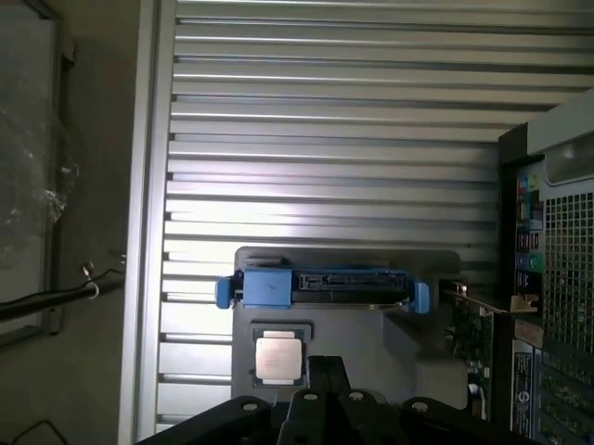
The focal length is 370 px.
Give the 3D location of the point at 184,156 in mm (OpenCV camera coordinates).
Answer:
(-113, -71, 368)

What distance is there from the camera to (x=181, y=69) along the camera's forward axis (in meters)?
0.37

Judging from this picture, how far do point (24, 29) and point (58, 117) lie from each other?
0.32m

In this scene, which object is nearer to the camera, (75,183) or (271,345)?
(271,345)

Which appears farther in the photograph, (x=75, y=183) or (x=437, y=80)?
(x=75, y=183)

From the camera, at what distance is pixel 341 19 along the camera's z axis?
36.8 centimetres

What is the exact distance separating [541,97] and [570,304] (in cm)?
21.2

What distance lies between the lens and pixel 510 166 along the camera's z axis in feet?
1.10

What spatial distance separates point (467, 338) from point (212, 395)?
0.24m

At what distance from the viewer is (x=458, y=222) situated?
13.97 inches

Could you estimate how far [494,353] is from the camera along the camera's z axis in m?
0.27

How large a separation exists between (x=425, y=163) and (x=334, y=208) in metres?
0.10

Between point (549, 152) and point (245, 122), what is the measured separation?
0.879 feet

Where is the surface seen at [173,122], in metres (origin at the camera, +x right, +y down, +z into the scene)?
(-0.125, -0.105, 0.368)

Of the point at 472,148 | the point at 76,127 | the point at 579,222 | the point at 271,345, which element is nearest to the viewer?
the point at 579,222

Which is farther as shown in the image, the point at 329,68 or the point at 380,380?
the point at 329,68

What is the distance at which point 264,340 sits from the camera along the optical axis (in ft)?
1.09

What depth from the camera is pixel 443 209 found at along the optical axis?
1.167 ft

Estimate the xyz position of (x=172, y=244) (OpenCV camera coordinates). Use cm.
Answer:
(-12.3, 1.7, 36.2)

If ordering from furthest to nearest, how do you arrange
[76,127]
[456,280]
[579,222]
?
[76,127]
[456,280]
[579,222]

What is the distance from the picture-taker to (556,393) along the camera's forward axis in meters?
0.30

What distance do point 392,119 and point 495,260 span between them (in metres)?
0.17

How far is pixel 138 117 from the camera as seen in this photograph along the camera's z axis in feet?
1.21
